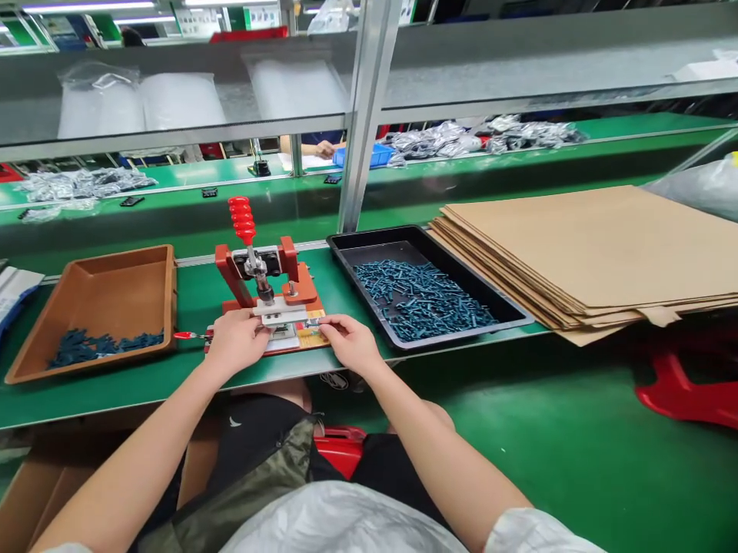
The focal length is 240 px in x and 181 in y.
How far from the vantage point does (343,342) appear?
387 mm

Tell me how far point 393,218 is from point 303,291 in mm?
562

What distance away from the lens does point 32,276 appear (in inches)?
14.32

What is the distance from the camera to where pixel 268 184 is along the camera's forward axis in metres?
1.090

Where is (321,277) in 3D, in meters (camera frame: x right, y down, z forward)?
(-0.120, 0.001, 0.605)

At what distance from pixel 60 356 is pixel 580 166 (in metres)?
1.885

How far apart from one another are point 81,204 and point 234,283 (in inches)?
41.16

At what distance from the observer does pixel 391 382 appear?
0.370 metres

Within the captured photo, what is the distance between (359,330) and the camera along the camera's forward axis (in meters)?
0.402

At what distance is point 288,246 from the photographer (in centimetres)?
31.5

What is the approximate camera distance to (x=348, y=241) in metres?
0.694

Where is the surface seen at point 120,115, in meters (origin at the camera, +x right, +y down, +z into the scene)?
(-0.406, -0.365, 0.299)

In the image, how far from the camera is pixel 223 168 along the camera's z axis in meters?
2.941

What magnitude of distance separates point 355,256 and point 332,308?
0.190 metres

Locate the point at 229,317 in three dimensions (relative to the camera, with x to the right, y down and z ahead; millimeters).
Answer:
(-225, 91, 350)

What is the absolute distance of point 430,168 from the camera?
4.569 feet
